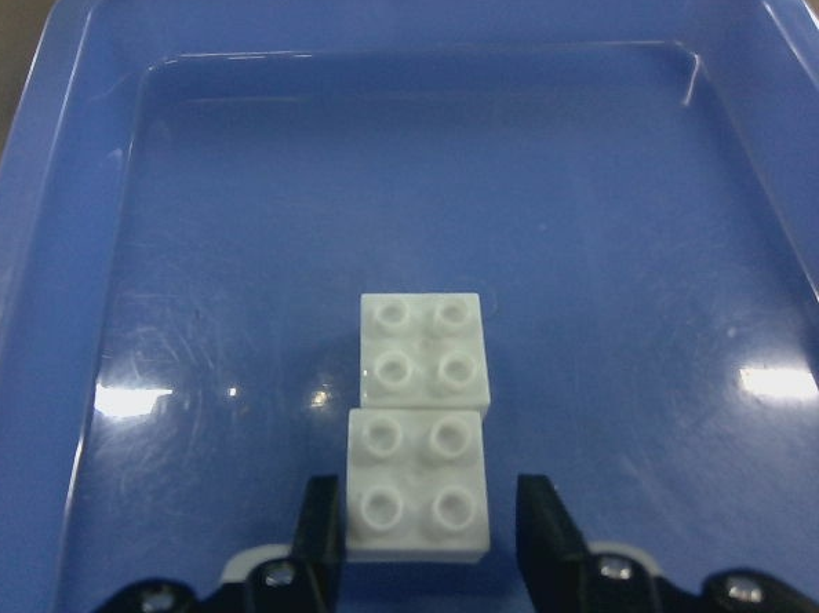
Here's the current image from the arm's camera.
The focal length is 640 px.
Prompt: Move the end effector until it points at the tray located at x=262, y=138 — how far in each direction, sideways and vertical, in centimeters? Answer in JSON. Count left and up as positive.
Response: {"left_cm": 5.4, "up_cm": 10.1}

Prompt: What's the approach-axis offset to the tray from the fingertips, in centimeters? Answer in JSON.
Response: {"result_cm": 8.1}

